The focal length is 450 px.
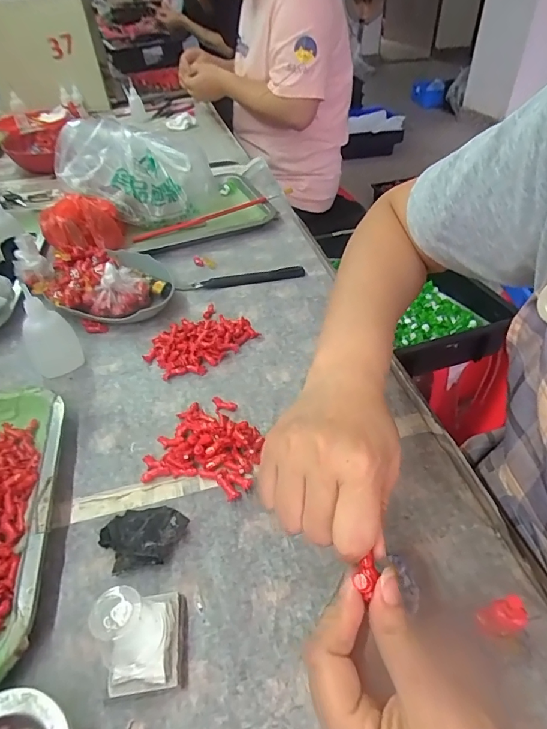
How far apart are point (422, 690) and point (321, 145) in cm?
112.2

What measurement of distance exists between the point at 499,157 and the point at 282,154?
2.956ft

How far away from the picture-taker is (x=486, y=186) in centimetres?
28.8

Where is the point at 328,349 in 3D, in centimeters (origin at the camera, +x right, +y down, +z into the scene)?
(3.8, -1.0, 30.4)

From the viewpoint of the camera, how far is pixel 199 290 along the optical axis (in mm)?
537

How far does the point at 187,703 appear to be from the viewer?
0.795ft

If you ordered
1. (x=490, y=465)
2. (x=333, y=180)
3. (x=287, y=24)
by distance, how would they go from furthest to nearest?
(x=333, y=180) → (x=287, y=24) → (x=490, y=465)

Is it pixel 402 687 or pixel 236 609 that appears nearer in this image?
pixel 402 687

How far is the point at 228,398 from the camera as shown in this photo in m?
0.407

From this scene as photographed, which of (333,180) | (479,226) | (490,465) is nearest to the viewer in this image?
(479,226)

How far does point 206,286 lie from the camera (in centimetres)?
54.1

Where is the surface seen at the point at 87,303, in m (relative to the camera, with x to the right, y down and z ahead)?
(-0.205, -0.068, 0.493)

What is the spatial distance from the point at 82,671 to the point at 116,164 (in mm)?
587

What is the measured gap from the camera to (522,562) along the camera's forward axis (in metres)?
0.289

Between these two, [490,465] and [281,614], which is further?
[490,465]

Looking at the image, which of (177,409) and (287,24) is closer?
(177,409)

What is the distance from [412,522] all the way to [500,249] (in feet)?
0.641

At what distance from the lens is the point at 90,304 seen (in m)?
0.494

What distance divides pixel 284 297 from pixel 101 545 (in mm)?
322

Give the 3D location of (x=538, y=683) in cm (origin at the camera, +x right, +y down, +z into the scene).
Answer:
(14.2, 17.1, 24.0)

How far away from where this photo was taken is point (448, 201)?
0.312 meters

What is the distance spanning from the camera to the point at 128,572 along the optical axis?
0.966 feet

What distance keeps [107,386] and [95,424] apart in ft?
0.147
